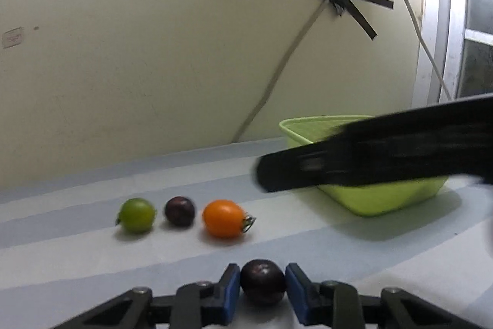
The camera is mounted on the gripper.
> If you rotated the image a half turn, which side of the orange tomato located at <224, 223> would the green tomato located at <137, 215> be on, right or left? Answer in JSON.
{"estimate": "right"}
> What sign is the basket located at <375, 202>'s horizontal offset from centre if rightward counts as positive, positive or negative? Answer in JSON.
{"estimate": "positive"}
> A curtain drawn sideways across the camera's view hides the green tomato located at <137, 215> sooner than the orange tomato located at <224, 223>. Was it drawn from the right or left? Answer in JSON.
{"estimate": "left"}
> If the photo were rotated a quarter turn clockwise, would the basket located at <375, 202> end up nearer the top or bottom? Answer in JSON.
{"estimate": "bottom"}
